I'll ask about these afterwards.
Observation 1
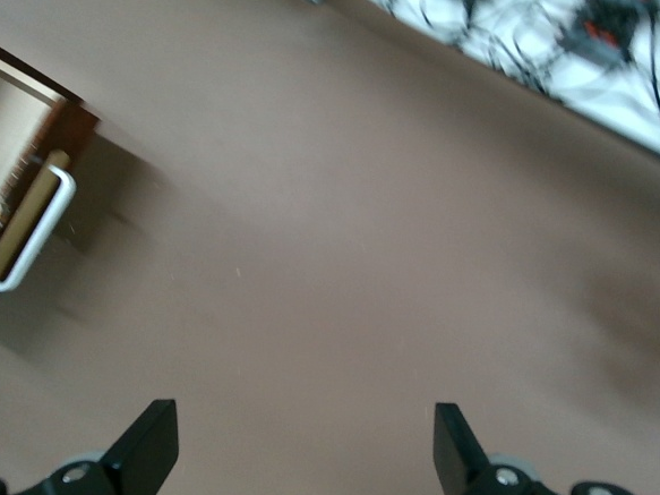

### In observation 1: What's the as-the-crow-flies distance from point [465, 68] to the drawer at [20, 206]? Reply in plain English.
Estimated: 63.3 cm.

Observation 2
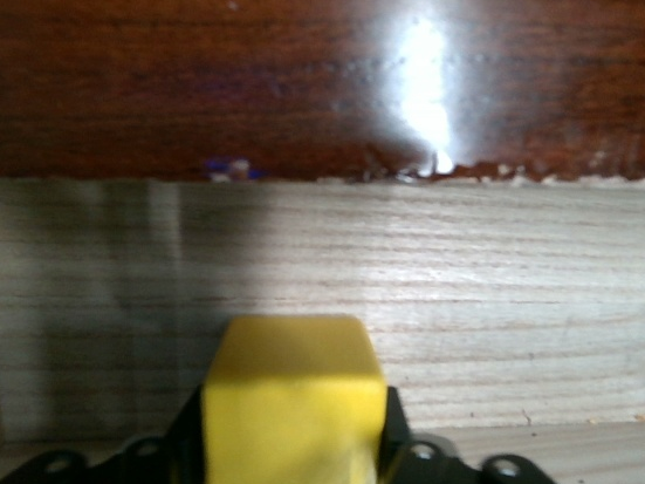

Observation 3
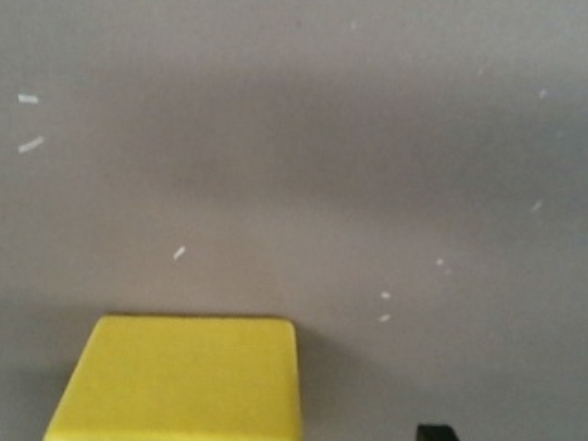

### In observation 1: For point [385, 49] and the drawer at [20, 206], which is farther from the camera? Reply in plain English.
Point [385, 49] is more distant.

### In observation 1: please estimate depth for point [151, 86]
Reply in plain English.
Depth: 69.7 cm.

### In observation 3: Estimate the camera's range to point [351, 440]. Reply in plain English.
The camera is 19.4 cm from point [351, 440].

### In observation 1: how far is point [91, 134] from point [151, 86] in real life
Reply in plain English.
Just about 14.0 cm.

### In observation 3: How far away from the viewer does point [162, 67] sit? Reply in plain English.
15.7 cm.

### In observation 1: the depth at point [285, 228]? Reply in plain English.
It's 66.4 cm away.

